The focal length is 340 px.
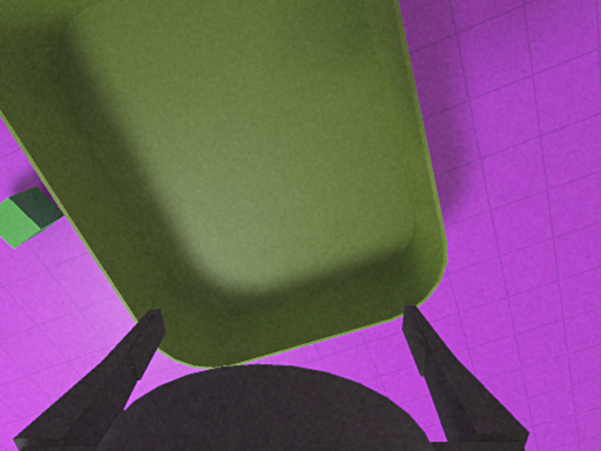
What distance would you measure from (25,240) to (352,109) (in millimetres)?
267

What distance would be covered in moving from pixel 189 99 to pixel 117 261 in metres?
0.13

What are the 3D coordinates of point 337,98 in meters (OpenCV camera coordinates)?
(0.027, -0.094, 0.253)

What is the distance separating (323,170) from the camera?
27.3 centimetres

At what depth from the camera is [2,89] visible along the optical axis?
196 millimetres

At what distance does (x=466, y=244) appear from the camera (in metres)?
0.30

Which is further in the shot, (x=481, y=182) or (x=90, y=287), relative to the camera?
(x=90, y=287)

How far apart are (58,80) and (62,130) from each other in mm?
40

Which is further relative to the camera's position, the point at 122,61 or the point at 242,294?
the point at 242,294

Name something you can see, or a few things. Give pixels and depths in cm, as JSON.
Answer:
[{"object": "cube", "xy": [26, 216], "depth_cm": 25.4}, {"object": "bin", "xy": [233, 162], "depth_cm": 26.9}]

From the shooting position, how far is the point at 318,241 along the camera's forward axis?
11.68 inches

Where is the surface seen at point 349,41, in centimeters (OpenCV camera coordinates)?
(3.4, -12.8, 23.9)

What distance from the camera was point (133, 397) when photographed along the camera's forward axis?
1.196ft

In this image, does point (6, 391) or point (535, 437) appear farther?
point (535, 437)

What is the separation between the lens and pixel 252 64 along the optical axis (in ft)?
0.80

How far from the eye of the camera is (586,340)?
13.70 inches

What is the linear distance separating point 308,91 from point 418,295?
6.72 inches

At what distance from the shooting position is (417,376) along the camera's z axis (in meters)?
0.36
